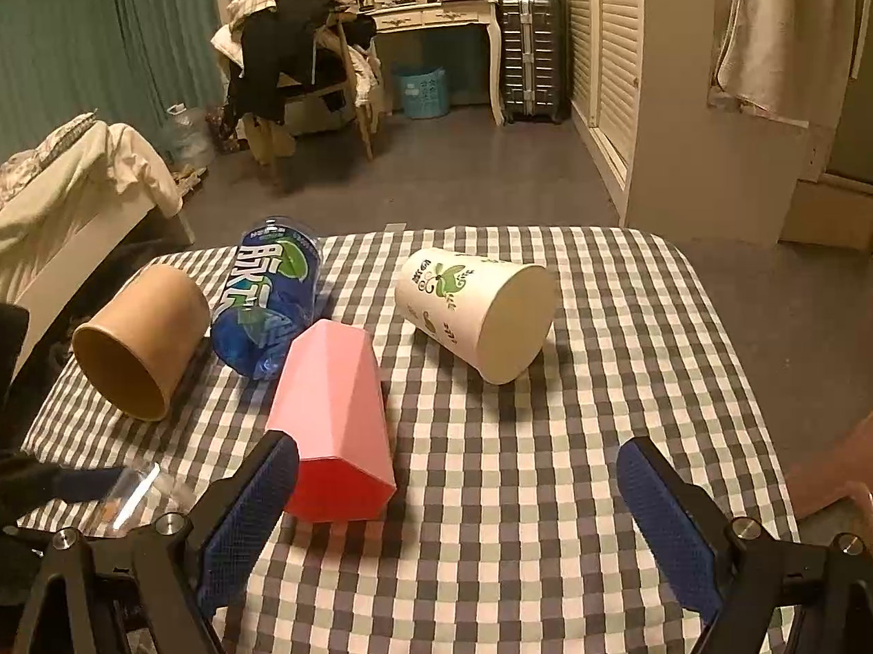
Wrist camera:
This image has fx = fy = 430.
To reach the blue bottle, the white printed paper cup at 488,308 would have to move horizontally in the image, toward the left.
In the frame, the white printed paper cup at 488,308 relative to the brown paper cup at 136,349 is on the right.
